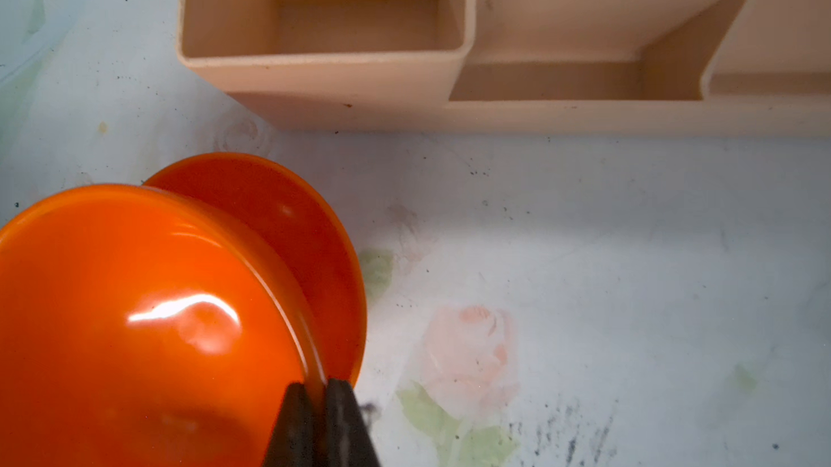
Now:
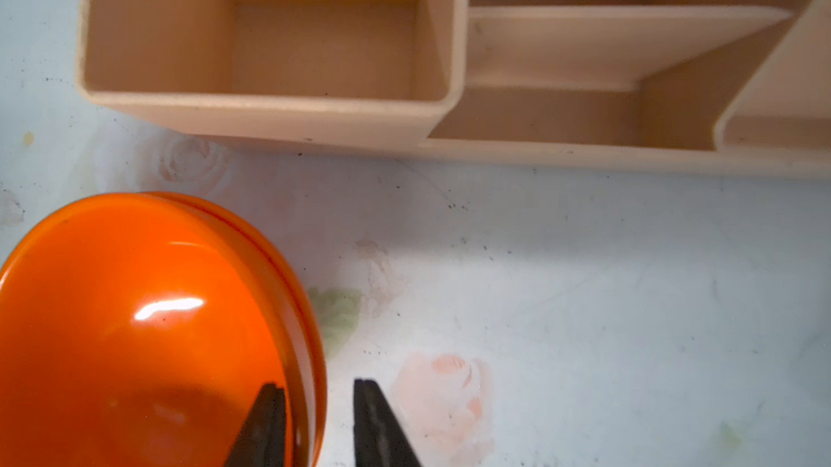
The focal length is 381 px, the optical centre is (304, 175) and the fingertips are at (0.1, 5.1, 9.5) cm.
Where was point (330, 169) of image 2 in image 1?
[363, 144]
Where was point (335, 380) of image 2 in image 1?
[373, 331]
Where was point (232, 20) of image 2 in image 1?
[277, 18]
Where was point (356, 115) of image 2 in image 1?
[392, 65]
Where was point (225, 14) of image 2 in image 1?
[272, 13]
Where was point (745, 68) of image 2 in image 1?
[722, 25]
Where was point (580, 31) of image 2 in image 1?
[575, 2]
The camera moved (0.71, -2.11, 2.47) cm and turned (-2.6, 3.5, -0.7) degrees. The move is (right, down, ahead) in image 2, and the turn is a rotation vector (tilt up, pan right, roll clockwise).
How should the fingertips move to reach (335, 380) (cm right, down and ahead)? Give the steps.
Same point in image 1: (373, 331)
Lens distortion: small
Corrected for the turn = (373, 331) rotated by (2.6, -3.5, 0.7) degrees = (346, 311)
Disparity in y = 311 − 380 = -69 px
Pixels from centre = 311 − 175 = 136 px
Depth = (focal length × move down − pixels from centre × move ahead) ÷ disparity = (381 × (-2.11) − 136 × 2.47) ÷ (-69) = (-803.91 − 335.92) ÷ (-69) = -1139.83 ÷ (-69) = 16.5 cm
Right of the camera ≈ 1.3 cm
Down from the camera ≈ 8.3 cm
From the fingertips = (right, down, depth) − fingertips = (1.3, 8.3, 16.5) − (0.1, 5.1, 9.5) = (1.2, 3.2, 7.0) cm
Between the fingers? no
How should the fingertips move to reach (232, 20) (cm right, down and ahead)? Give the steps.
Same point in image 1: (277, 18)
Lens distortion: small, but non-square pixels can throw off triangulation
Depth ≈ 17.4 cm
Right of the camera ≈ -3.3 cm
Down from the camera ≈ -6.6 cm
From the fingertips = (right, down, depth) − fingertips = (-3.3, -6.6, 17.4) − (0.1, 5.1, 9.5) = (-3.4, -11.7, 7.9) cm
Between the fingers? no
